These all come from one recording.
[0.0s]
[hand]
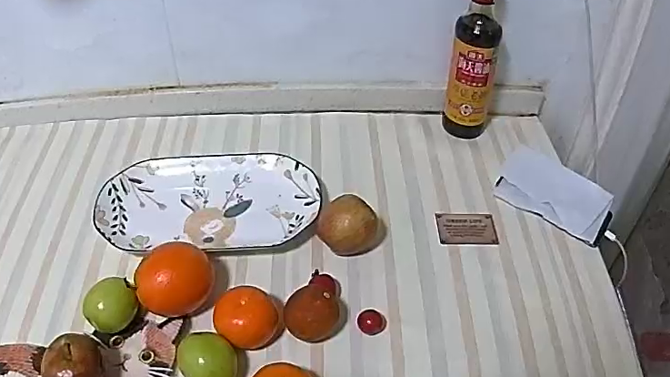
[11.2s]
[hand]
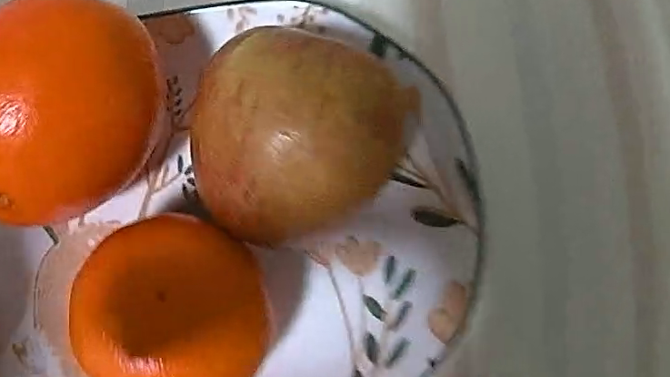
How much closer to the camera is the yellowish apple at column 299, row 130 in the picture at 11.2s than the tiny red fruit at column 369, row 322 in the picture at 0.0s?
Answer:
16.6 in
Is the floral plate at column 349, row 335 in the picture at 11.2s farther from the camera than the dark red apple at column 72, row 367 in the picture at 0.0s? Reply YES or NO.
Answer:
NO
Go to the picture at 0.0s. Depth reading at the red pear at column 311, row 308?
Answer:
21.5 in
